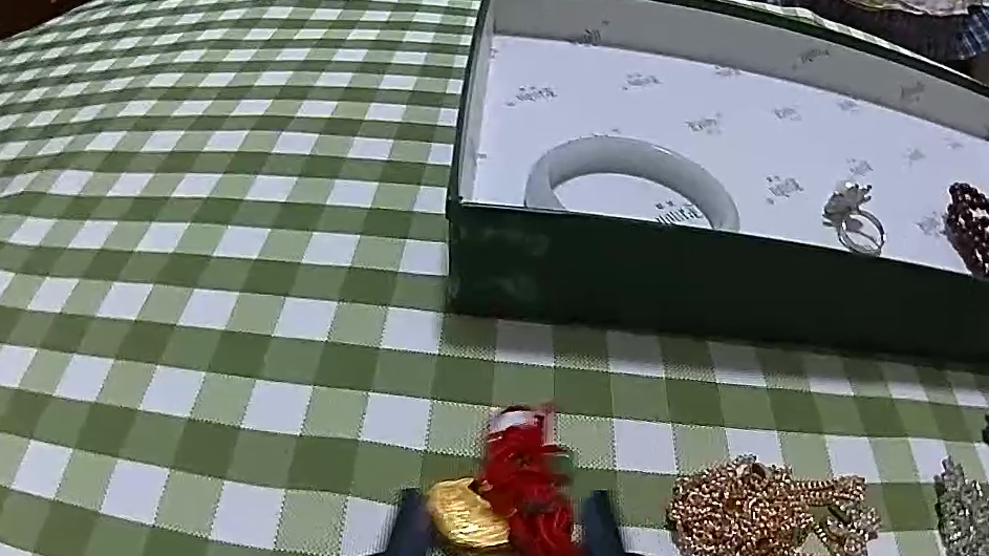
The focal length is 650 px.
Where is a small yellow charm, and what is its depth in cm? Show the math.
Pixel: (463, 515)
Opposite edges: (433, 485), (494, 553)
Size in the image = √((494 − 433)² + (553 − 485)²) = 91 px
Actual size ≈ 1.9 cm
Distance = focal length × actual size ÷ size in the image = 650 × 1.9 ÷ 91 = 13.6 cm
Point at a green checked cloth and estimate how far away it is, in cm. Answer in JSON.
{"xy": [95, 344], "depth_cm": 15.1}
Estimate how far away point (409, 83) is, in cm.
26.1
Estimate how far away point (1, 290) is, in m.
0.160
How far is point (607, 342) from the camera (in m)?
0.169
